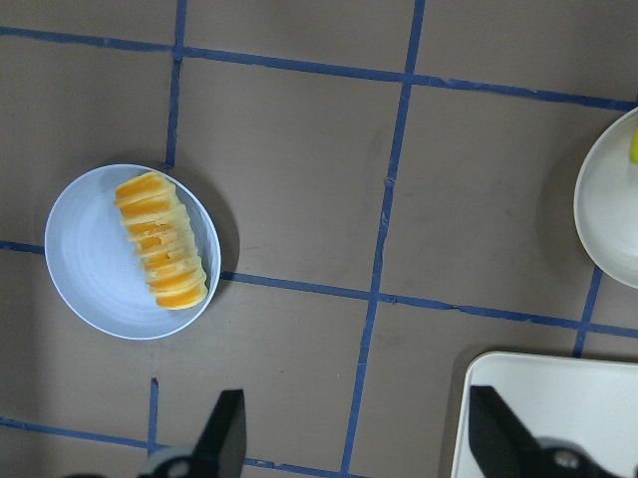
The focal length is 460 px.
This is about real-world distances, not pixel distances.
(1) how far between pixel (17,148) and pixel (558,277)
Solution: The straight-line distance between pixel (17,148) and pixel (558,277) is 617 mm.
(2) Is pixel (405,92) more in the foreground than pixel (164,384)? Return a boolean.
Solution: true
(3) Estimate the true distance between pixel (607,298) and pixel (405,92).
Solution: A straight line from pixel (607,298) to pixel (405,92) would be 315 mm long.
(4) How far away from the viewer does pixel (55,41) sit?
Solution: The estimated depth of pixel (55,41) from the camera is 490 mm.
